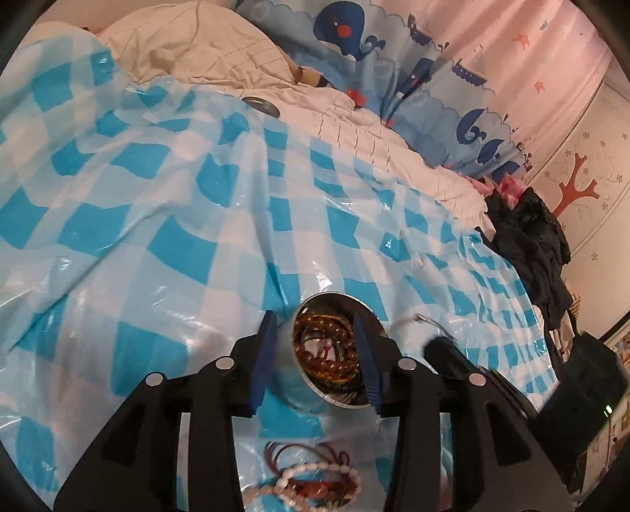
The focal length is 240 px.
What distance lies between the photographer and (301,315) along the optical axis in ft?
0.602

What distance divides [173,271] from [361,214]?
284 millimetres

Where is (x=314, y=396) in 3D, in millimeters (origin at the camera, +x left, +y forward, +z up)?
(-1, 141, -91)

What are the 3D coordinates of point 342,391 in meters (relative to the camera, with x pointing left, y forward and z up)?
(-0.021, 0.156, -0.098)

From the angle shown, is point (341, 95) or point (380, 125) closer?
point (341, 95)

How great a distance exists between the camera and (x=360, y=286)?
287 mm

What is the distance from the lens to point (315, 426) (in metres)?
0.163

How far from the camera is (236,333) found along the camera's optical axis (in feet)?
0.551

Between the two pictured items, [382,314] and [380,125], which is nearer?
[382,314]

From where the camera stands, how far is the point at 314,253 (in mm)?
273

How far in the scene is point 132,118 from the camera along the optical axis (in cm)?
25.9

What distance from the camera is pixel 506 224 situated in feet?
2.365

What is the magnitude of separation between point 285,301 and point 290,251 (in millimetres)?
60

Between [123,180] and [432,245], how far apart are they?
0.524 meters

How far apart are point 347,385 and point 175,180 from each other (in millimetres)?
228

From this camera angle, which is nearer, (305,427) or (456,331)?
(305,427)

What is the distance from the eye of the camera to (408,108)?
79.0cm
